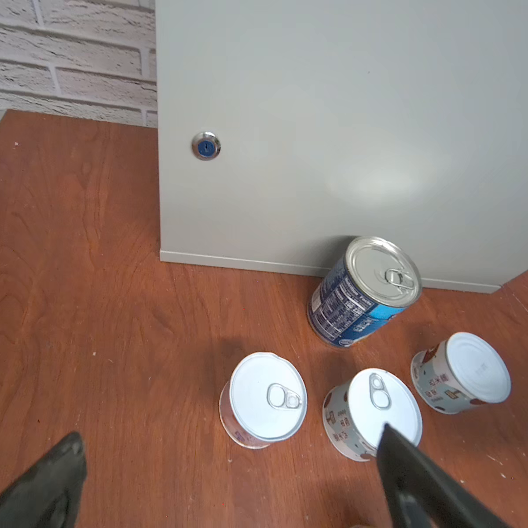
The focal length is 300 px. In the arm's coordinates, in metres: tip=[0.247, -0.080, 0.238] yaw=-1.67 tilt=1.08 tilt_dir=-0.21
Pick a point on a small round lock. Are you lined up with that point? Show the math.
Small round lock: at (206, 145)
Spot straight below the gripper: (183, 479)
Gap right in the image ≈ -0.009 m (as if seen from straight overhead; perspective puts the point's pixel right of the landing spot)
Gap up in the image ≈ 0.229 m
Image right, in the arm's axes = (cos(yaw), sin(yaw)) = (cos(-1.67), sin(-1.67)) = (-0.099, -0.995)
Image up, in the arm's axes = (-sin(yaw), cos(yaw)) = (0.995, -0.099)
Move = gap right * image right + gap up * image up = -0.009 * (-0.099, -0.995) + 0.229 * (0.995, -0.099) = (0.229, -0.014) m
Goal = tip + move = (0.247, -0.080) + (0.229, -0.014) = (0.476, -0.094) m
Length of the move = sqrt(0.229^2 + (-0.014)^2) = 0.229 m
Lined up (within 0.02 m)? 0.229 >= 0.02, so no
